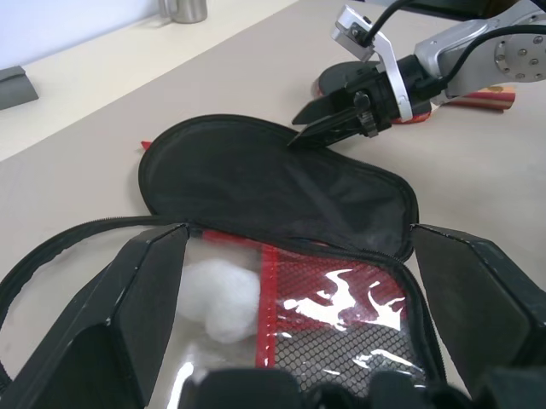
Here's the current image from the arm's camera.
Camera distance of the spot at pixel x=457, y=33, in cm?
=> 27.7 cm.
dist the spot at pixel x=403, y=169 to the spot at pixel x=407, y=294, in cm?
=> 14.9 cm.
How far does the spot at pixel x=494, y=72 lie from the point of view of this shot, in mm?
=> 271 mm.
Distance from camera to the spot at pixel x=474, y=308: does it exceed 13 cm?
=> No.
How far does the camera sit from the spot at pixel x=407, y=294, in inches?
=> 9.9 in.
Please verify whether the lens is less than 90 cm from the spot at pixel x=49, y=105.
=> Yes.
